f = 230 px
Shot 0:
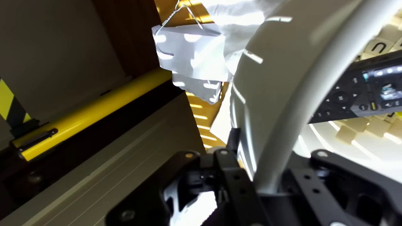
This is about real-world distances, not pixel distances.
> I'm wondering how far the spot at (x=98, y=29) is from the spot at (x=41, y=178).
~1.60 m
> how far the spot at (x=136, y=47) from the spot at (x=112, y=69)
Around 0.46 m.
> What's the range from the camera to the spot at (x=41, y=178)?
Estimated at 0.88 m.
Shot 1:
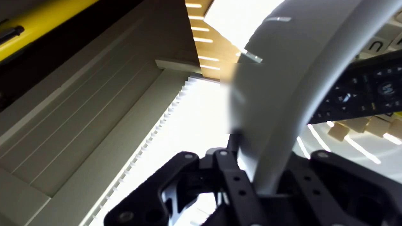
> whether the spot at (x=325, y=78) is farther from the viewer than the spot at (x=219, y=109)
No.
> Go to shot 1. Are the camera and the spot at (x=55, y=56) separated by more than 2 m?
No.
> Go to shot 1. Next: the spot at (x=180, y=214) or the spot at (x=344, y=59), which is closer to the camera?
The spot at (x=344, y=59) is closest.
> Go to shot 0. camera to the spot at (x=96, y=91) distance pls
Roughly 2.14 m.
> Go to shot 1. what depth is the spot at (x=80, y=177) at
0.54 m.
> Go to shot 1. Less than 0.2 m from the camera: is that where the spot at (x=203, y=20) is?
No.
